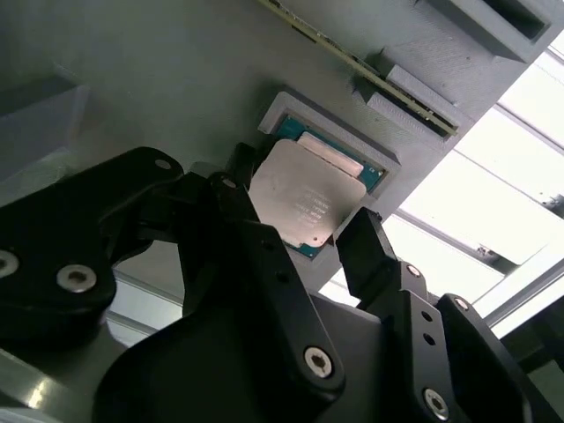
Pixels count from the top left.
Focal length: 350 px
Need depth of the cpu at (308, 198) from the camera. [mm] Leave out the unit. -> 146
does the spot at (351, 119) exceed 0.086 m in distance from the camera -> yes
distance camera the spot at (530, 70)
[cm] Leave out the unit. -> 13.6
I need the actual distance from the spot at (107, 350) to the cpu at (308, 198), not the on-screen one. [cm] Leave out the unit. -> 9.9
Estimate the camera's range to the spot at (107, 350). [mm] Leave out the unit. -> 62
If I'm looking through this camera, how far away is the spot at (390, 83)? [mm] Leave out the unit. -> 113
